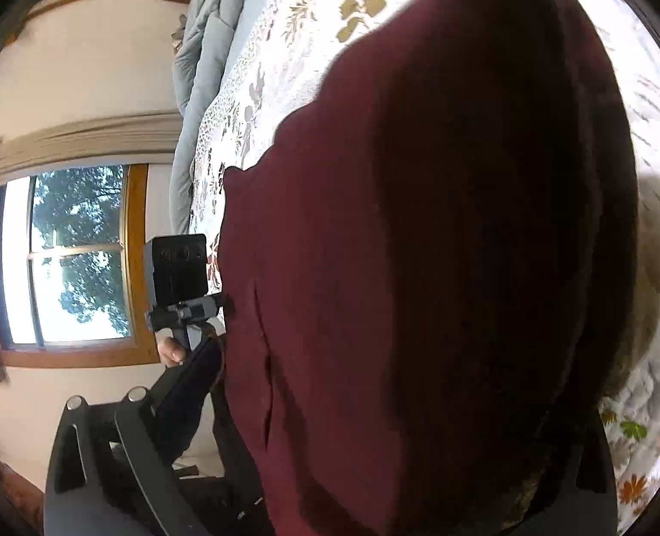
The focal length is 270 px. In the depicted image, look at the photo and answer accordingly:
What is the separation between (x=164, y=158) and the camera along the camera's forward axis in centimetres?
143.4

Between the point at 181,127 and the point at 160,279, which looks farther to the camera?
the point at 181,127

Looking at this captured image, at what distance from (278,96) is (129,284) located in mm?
1801

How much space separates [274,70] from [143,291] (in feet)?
5.840

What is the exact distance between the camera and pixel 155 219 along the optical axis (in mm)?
1526

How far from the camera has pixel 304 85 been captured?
214 millimetres

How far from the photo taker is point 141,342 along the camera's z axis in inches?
58.30

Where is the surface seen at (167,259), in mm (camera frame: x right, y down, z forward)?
(-195, -10, 276)

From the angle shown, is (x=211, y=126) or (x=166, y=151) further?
(x=166, y=151)

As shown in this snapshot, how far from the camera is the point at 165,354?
29.4cm

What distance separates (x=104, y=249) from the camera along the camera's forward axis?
136.5cm

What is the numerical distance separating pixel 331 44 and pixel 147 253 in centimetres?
30.3

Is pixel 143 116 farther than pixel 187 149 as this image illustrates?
Yes

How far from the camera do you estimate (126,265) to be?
1.442m

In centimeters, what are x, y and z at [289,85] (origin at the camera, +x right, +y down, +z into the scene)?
(-4.6, -20.5, 24.2)

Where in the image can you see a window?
[75,259]

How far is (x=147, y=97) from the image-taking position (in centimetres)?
128.7

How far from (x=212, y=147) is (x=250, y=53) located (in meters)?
0.380
